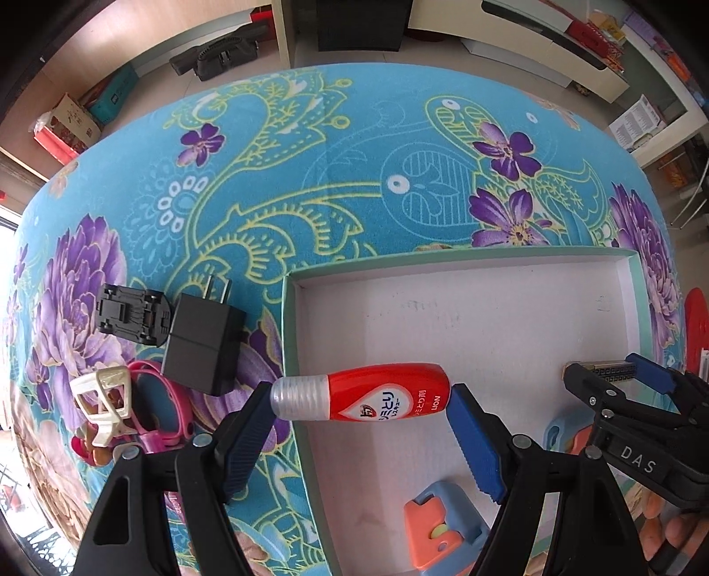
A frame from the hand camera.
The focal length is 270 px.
- So how far away from us is the spot at (234,321) in this picture?
- ~0.140 meters
- Could you figure out which of the spot at (309,476) and the red tube at (381,397) is farther away?
- the spot at (309,476)
- Please compare the spot at (485,394) and the spot at (451,488) and say which is nearer to the camera.
- the spot at (451,488)
- the camera and the spot at (143,341) less than 0.06 meters apart? Reply YES or NO.
- NO
- If I drew a straight line from the red tube at (381,397) to the spot at (418,260), how long would it be?
- ~0.075 meters
- Along the viewing direction, how far away is the spot at (418,260)?
- ~0.140 meters
- Quick one: depth of the spot at (539,337)?
- ~0.159 meters
